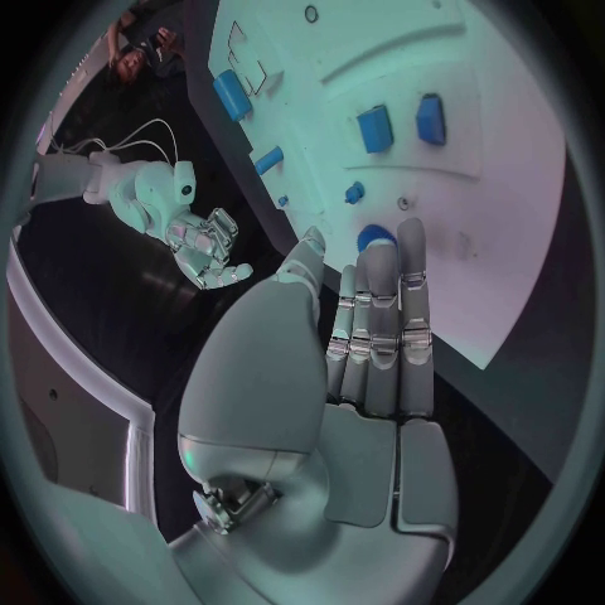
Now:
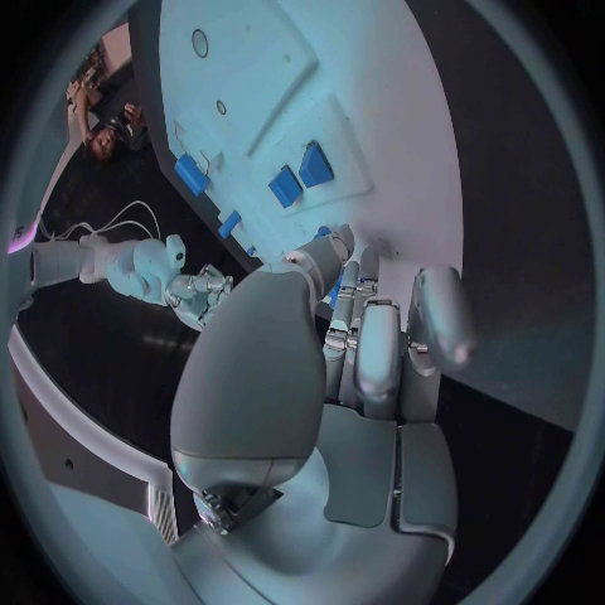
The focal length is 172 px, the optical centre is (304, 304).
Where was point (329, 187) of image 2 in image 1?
[431, 152]
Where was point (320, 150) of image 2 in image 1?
[441, 107]
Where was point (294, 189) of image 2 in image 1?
[387, 136]
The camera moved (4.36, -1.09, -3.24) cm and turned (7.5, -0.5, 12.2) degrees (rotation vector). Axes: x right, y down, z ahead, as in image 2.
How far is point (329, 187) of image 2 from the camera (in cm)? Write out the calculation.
Match in image 1: (431, 152)
Lens distortion: too large to triangulate
Depth by eye ≈ 11.1 cm
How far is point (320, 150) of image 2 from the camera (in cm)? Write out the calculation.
Match in image 1: (441, 107)
Lens distortion: too large to triangulate
Depth by eye ≈ 9.2 cm
